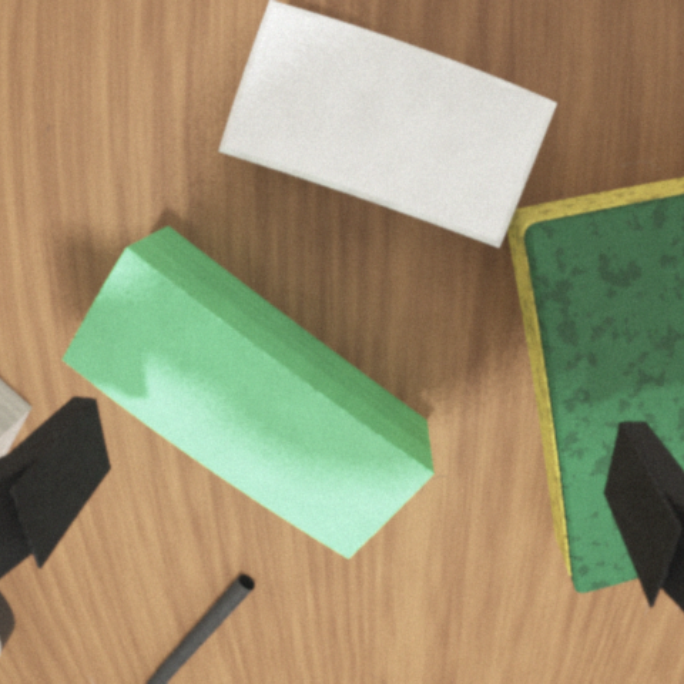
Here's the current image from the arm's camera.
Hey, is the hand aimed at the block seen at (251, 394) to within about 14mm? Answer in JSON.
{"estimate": false}
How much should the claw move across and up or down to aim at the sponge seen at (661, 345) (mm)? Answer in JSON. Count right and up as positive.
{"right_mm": 71, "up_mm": 8}
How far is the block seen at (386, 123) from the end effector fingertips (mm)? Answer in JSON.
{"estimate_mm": 68}
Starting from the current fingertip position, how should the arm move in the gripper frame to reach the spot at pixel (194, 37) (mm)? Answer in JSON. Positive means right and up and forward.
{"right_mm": -44, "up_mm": 80, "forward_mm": 59}
